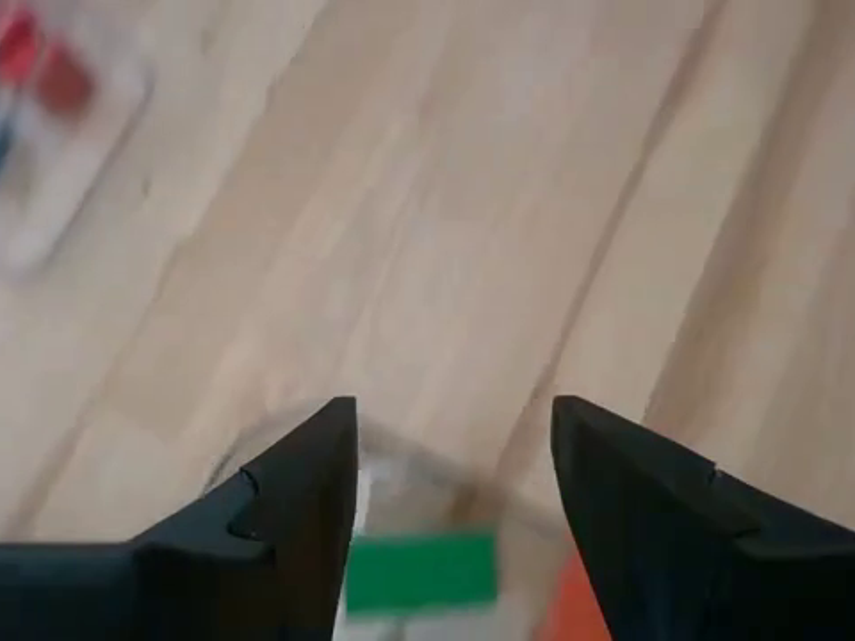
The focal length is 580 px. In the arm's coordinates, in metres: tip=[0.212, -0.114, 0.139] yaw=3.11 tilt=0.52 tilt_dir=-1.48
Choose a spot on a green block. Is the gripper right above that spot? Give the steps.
Green block: at (415, 576)
Where the gripper would land: (443, 426)
Offset right in the image ~ -0.012 m
Offset up in the image ~ -0.060 m
Image right, in the arm's axes = (cos(yaw), sin(yaw)) = (cos(3.11), sin(3.11)) = (-1.000, 0.032)
Image up, in the arm's axes = (-sin(yaw), cos(yaw)) = (-0.032, -1.000)
Move = offset right * image right + offset up * image up = -0.012 * (-1.000, 0.032) + (-0.060) * (-0.032, -1.000) = (0.014, 0.060) m
Target = tip + move = (0.212, -0.114) + (0.014, 0.060) = (0.226, -0.054) m
Distance to move = sqrt(0.014**2 + 0.060**2) = 0.062 m
Lined up (within 0.02 m)? 0.062 >= 0.02, so no
